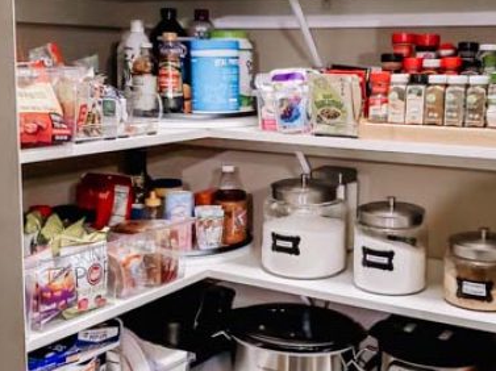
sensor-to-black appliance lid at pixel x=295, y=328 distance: 287 centimetres
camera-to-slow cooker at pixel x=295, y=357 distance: 277 centimetres
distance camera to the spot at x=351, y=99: 266 centimetres
